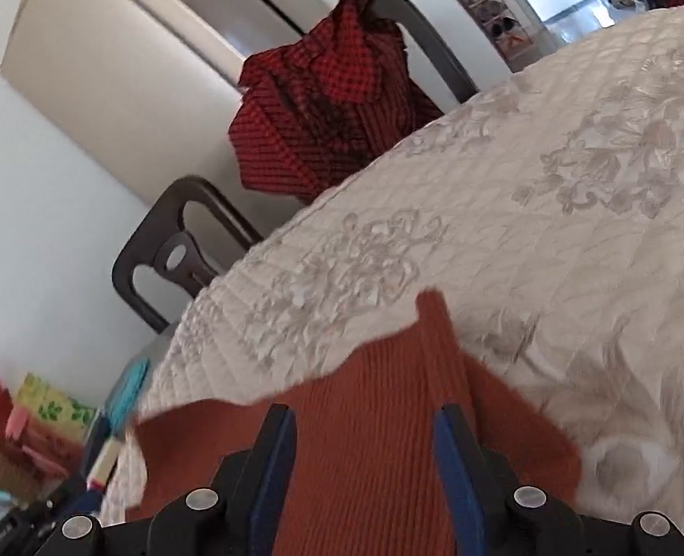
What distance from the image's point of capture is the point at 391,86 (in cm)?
60.8

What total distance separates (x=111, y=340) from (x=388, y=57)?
88.1 cm

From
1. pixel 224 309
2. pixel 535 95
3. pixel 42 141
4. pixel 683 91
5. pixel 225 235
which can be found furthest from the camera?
pixel 42 141

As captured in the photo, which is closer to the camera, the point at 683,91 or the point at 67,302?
the point at 683,91

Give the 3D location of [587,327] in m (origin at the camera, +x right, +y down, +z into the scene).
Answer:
(0.097, 0.018, 0.150)

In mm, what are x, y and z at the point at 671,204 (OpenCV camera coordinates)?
(145, -36, 149)

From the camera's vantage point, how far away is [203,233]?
82.4cm

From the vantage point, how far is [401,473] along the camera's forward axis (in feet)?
0.493

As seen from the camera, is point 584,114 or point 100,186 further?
point 100,186

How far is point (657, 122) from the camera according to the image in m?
0.182

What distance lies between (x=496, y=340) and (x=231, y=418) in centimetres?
20.7

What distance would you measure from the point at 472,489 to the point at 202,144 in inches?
42.60

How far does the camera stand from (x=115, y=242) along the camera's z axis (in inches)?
42.02

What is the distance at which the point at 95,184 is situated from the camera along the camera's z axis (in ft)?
3.555

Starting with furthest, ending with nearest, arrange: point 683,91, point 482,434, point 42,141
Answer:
point 42,141 > point 683,91 > point 482,434

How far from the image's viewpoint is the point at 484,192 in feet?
0.883

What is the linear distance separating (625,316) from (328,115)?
0.617 m

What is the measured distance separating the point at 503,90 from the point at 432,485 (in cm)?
34.7

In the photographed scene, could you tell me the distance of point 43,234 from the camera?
921mm

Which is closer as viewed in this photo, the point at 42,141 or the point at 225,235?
the point at 225,235

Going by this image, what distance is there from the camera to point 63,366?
84.7cm

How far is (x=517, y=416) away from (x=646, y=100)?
21.3cm

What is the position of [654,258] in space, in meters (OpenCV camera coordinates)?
(0.127, -0.011, 0.142)
